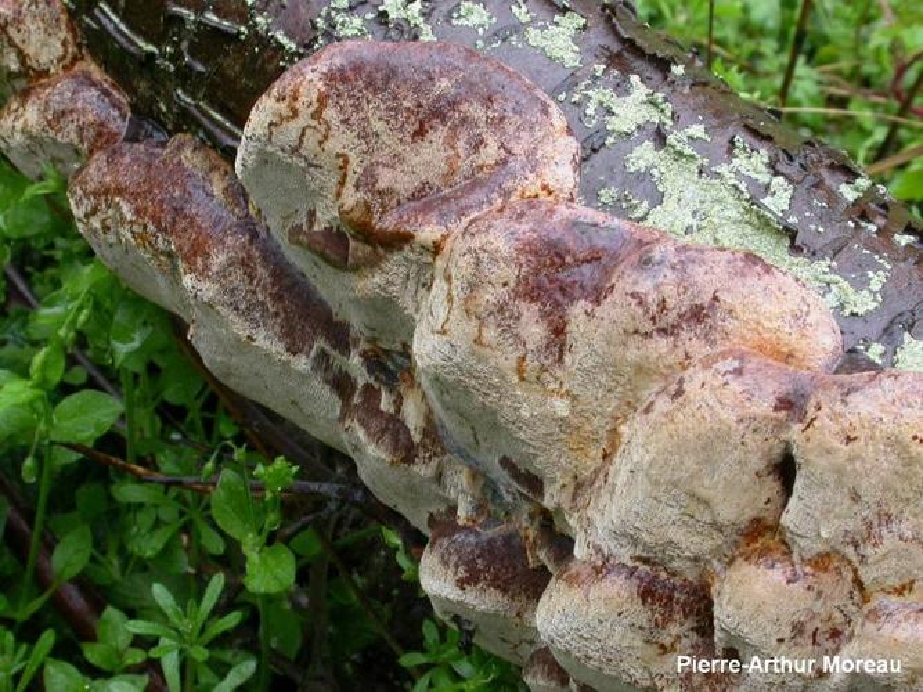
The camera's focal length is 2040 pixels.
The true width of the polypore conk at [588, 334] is 0.064 m.
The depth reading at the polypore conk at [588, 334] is 0.320 m.
